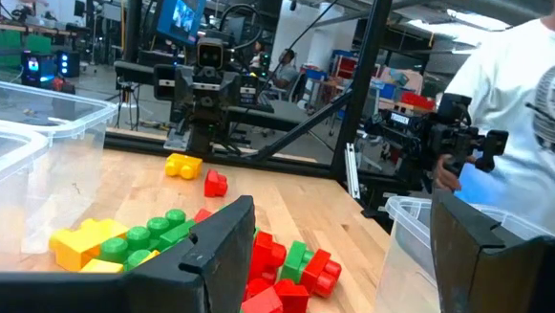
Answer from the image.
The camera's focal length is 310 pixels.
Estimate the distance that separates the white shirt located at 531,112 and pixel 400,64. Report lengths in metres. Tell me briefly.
About 4.592m.

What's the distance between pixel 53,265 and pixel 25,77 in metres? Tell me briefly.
~5.310m

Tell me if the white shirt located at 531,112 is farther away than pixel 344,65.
no

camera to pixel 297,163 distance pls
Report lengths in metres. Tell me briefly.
Close to 0.858m.

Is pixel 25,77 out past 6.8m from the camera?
no

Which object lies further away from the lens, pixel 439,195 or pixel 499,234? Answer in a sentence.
Pixel 439,195 is the farther one.

